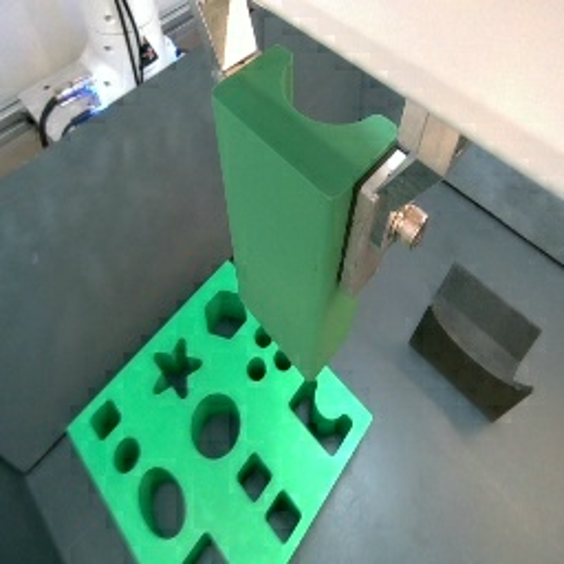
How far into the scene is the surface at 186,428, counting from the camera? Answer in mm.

355 millimetres

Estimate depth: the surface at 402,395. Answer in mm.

425 millimetres

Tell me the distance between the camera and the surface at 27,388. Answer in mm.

358 millimetres

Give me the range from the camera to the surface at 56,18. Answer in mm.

669 millimetres

